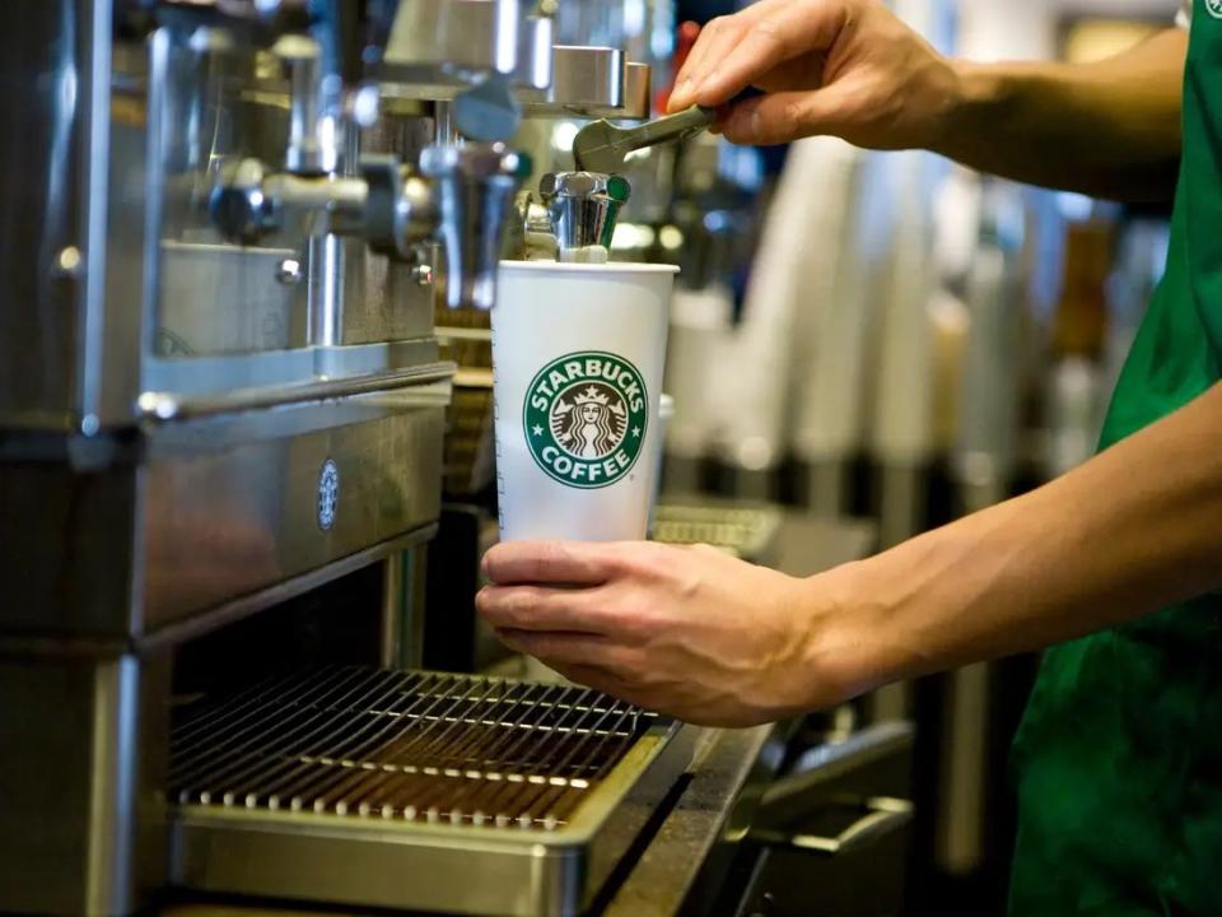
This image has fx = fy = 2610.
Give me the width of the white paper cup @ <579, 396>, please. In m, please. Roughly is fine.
Somewhere near 0.08 m.
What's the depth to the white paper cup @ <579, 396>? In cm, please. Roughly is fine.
Its depth is about 127 cm.
